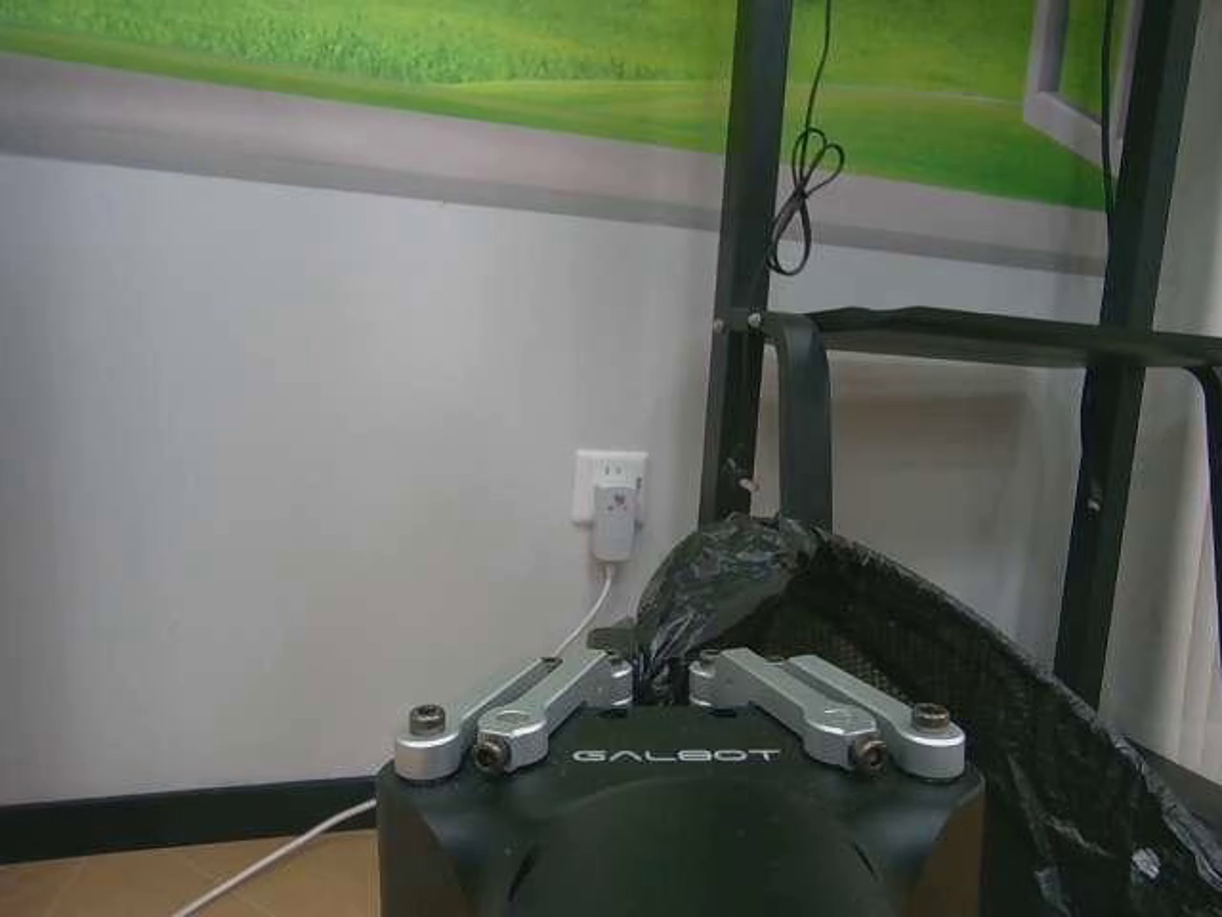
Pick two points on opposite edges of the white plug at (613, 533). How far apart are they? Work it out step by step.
Physical size: about 8.8 cm
Edges: (612, 562), (616, 484)
Apparent size = sqrt((616 - 612)^2 + (562 - 484)^2) = 78 px
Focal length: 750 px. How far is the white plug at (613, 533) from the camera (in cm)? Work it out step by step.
Depth = focal length * physical size / apparent size = 750 * 8.8 / 78 = 84.6 cm
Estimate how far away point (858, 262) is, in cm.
92.0
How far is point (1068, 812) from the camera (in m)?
0.271
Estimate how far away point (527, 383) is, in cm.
83.3
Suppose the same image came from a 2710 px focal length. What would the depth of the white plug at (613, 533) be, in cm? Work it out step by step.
Depth = focal length * physical size / apparent size = 2710 * 8.8 / 78 = 305.7 cm
